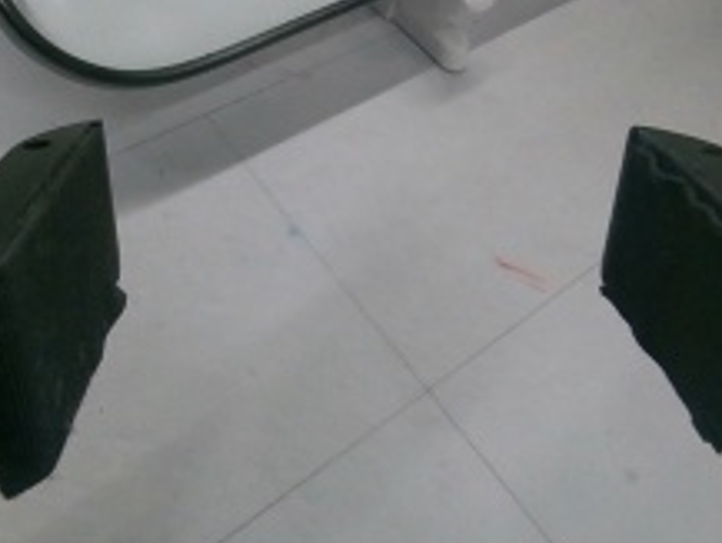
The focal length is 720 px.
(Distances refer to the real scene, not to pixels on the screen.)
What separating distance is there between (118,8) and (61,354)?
9.2 cm

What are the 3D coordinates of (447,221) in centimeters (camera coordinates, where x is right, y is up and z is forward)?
(2.2, 1.3, 18.8)

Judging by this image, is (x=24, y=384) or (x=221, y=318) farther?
(x=221, y=318)

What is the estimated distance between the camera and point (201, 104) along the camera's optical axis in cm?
19.1

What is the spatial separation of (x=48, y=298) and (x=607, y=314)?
0.141 meters

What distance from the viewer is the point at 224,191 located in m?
0.179

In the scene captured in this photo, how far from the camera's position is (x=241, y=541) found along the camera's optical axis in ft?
0.458

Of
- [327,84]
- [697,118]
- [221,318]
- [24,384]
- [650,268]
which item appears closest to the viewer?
[24,384]

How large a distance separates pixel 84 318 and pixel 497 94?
15.5cm

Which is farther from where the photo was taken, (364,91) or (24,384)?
(364,91)

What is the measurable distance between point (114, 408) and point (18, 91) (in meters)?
0.091

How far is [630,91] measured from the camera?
0.226 m

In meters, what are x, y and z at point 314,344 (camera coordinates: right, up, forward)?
(-0.011, -0.016, 0.163)

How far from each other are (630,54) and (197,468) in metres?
0.186

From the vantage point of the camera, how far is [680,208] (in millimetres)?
93

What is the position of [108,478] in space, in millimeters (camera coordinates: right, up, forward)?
(-50, -40, 140)

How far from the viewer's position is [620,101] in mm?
224

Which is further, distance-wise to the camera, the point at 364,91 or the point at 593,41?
the point at 593,41

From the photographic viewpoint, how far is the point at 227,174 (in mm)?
182

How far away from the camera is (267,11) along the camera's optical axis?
0.165 meters

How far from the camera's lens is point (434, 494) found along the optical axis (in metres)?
0.152

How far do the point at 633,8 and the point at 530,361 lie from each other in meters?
0.145

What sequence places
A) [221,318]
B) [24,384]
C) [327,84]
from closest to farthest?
[24,384] → [221,318] → [327,84]
